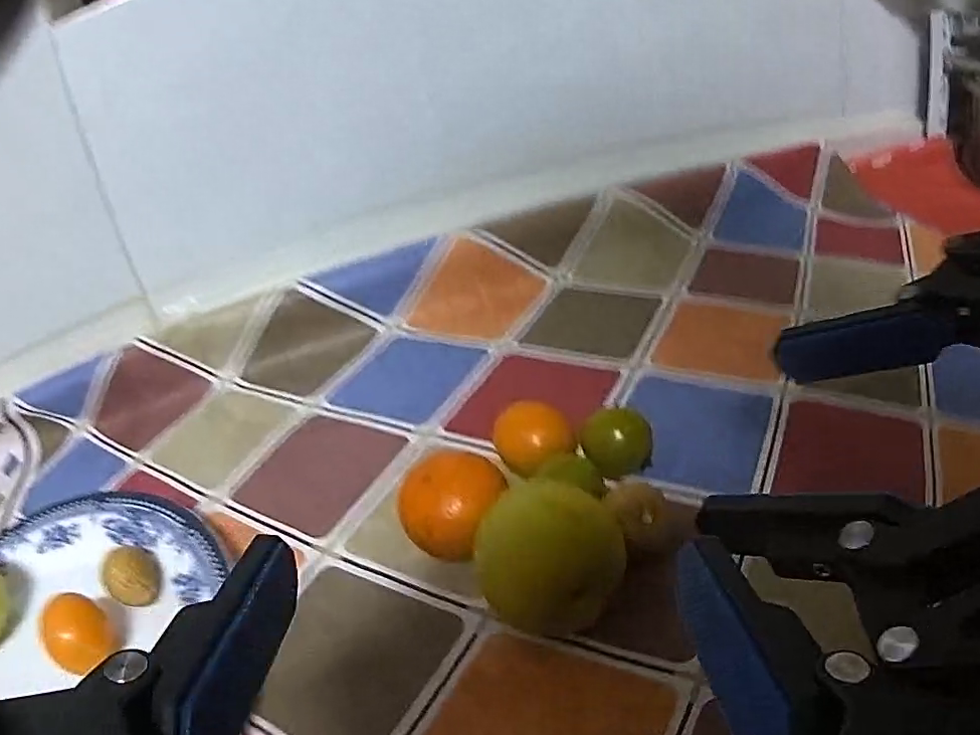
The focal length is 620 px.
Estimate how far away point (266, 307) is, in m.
0.356
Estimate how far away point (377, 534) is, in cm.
24.7
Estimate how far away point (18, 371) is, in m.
0.335
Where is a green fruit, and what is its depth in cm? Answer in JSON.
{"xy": [550, 553], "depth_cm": 17.5}
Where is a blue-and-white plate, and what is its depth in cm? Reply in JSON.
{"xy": [52, 553], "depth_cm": 25.0}
